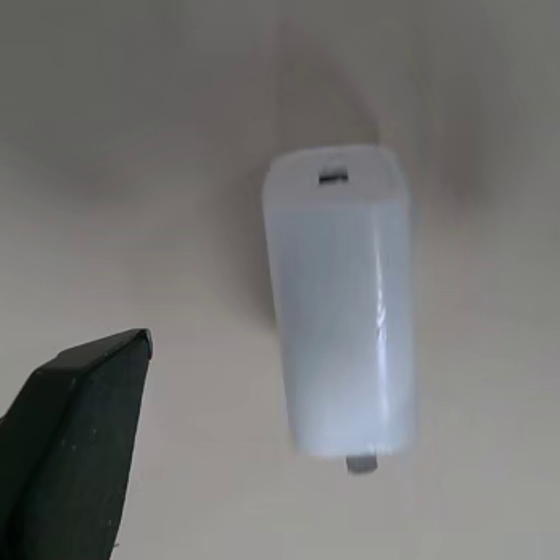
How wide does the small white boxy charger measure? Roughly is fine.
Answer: About 0.02 m
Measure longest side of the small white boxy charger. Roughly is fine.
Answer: About 0.05 m
